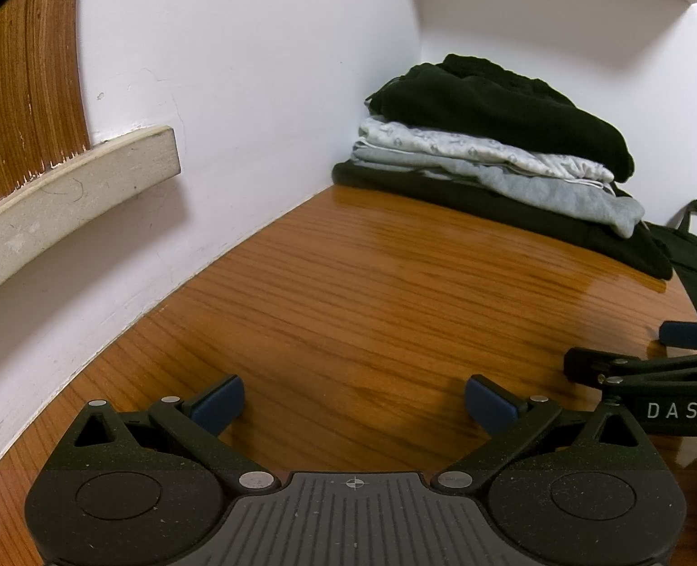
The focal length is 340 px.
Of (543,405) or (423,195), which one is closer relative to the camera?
(543,405)

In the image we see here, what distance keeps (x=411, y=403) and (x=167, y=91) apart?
0.254 m

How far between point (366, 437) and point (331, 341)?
0.069 metres

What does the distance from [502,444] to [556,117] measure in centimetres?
41.4

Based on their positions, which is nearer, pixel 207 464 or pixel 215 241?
pixel 207 464

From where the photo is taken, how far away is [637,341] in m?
0.181

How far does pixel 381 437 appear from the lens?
14.9 centimetres

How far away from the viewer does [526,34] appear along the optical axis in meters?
0.492

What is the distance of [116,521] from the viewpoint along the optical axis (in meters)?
0.038

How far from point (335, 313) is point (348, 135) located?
31.1 cm

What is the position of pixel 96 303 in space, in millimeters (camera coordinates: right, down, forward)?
(-167, 12, 177)

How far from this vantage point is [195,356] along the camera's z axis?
0.634ft

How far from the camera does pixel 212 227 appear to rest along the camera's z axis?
0.877 feet

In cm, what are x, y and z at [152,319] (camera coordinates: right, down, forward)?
(-14.6, 2.6, 21.9)

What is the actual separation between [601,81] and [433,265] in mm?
638

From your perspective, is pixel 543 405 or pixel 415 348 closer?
pixel 543 405

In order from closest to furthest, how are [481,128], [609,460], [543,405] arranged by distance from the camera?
[609,460]
[543,405]
[481,128]

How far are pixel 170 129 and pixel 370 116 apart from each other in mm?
374

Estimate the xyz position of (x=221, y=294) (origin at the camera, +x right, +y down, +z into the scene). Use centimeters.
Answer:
(-9.7, 0.8, 24.5)

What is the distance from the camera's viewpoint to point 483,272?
259 millimetres

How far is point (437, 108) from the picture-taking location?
1.296 feet

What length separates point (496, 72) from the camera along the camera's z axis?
1.651 ft

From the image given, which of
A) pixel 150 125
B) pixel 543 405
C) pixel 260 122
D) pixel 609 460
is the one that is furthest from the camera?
pixel 260 122
